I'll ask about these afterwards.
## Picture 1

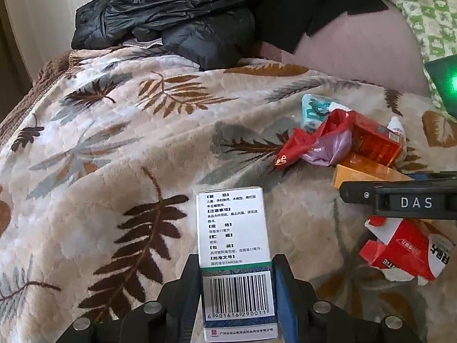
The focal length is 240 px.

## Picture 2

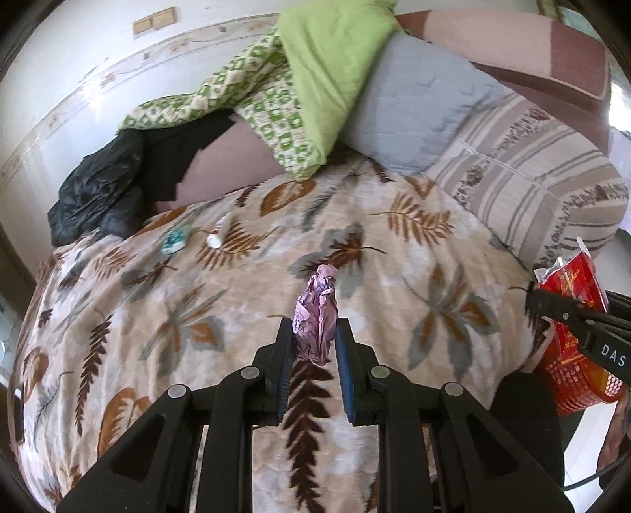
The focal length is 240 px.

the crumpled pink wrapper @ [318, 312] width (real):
20 millimeters
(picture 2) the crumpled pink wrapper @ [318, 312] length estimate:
49 millimeters
